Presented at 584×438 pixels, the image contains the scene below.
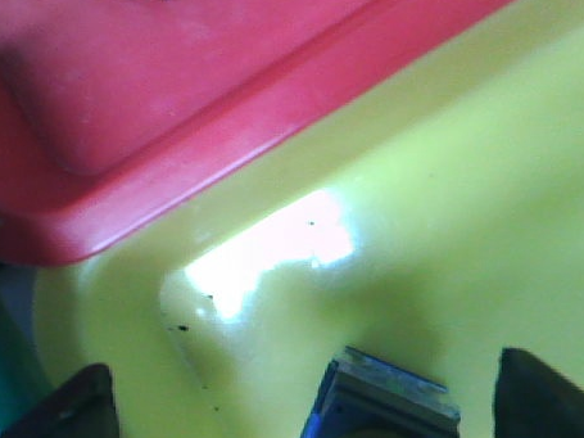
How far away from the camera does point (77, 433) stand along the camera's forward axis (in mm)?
97

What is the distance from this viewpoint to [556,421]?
0.300 feet

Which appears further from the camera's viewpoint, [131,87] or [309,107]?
[131,87]

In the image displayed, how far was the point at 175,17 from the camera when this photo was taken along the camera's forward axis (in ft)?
0.613

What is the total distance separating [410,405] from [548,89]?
0.304 ft

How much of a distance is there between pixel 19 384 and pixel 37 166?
0.241ft

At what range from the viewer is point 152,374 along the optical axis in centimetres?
17.7

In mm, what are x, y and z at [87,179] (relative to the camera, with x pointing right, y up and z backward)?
(-59, 12, -186)

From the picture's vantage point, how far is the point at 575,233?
175 millimetres

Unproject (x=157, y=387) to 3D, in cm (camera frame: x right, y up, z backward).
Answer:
(-3.8, -4.7, -17.7)

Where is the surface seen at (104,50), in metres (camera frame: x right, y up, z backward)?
(-0.055, 0.050, -0.190)

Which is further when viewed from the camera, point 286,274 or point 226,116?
point 286,274

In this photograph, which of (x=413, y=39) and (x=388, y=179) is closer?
(x=413, y=39)

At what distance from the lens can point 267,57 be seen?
7.22 inches

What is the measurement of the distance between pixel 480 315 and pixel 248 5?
111mm

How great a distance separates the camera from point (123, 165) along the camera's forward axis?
6.65 inches

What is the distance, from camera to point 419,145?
7.06 inches

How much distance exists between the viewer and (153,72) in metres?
0.189

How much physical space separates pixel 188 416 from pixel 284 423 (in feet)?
0.097

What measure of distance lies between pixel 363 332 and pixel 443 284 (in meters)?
0.027
